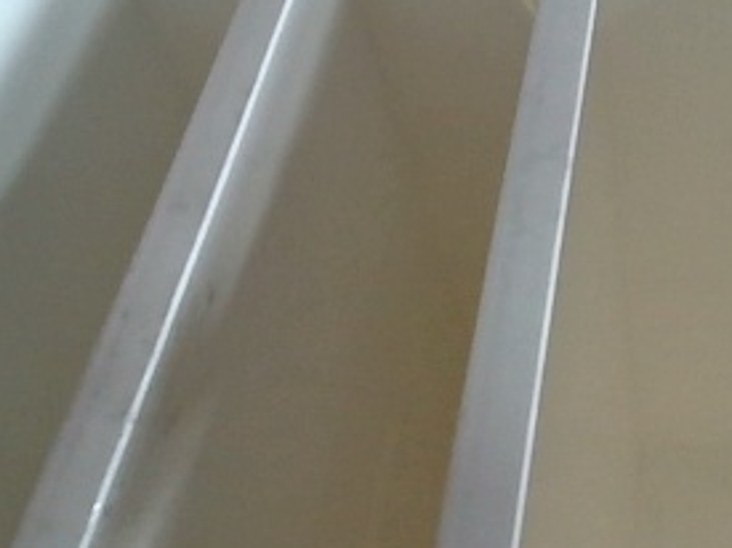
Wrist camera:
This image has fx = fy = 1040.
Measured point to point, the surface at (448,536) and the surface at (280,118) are 11 cm apart.
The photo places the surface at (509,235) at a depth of 17 cm.
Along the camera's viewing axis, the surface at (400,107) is 27 cm out.
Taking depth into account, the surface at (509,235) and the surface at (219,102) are 7 cm apart.
